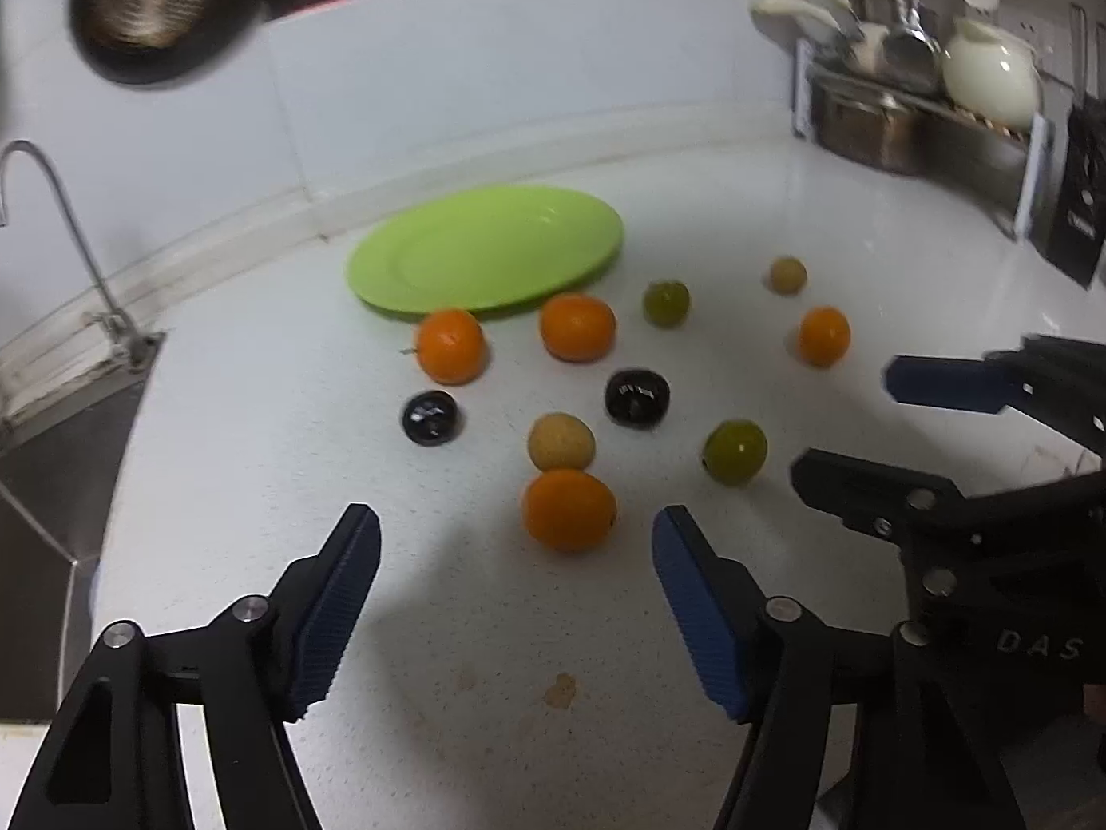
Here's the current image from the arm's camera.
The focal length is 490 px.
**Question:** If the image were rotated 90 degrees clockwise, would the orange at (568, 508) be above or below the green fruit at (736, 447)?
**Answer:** above

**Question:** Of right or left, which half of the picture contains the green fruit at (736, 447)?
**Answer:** right

